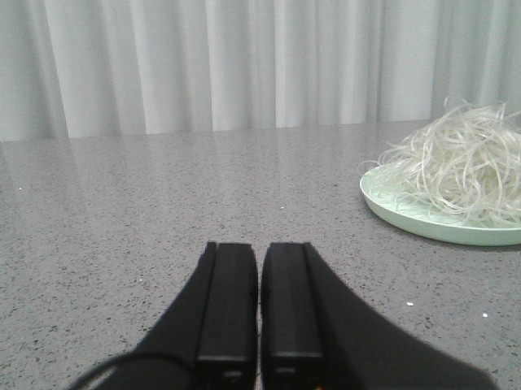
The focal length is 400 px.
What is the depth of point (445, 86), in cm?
79.9
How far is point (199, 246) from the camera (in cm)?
34.8
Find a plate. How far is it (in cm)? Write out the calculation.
Location: (411, 217)
Edges: (360, 184), (501, 245)
Size in the image = sqrt((501 - 360)**2 + (245 - 184)**2) = 154 px
True size ~ 13.3 cm
Depth = focal length * true size / size in the image = 400 * 13.3 / 154 = 34.5 cm
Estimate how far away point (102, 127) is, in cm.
80.4
